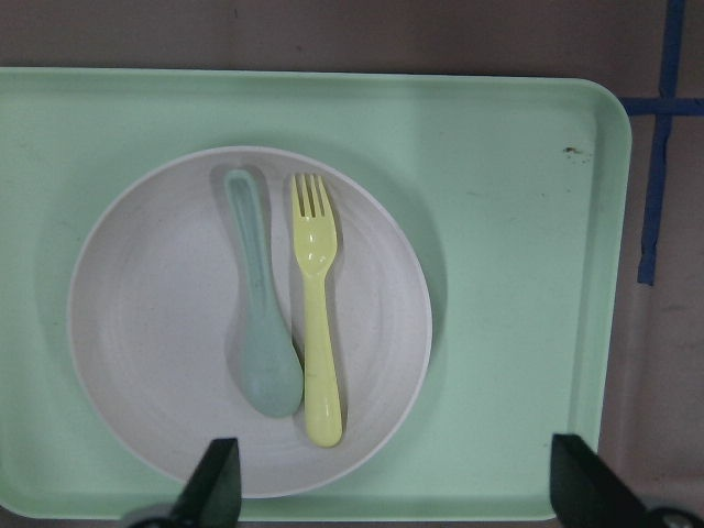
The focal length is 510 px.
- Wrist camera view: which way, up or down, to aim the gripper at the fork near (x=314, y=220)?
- up
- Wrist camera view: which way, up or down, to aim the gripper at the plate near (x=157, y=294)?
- up
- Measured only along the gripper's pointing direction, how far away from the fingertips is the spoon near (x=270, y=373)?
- approximately 14.5cm
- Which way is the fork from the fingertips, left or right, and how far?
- left: 3.5cm
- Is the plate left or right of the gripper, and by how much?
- left: 12.8cm
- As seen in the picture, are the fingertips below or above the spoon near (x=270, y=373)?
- below
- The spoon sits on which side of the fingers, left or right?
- left
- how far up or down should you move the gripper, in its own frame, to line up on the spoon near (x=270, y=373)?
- down: 2.1cm
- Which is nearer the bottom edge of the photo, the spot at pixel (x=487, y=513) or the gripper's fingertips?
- the spot at pixel (x=487, y=513)
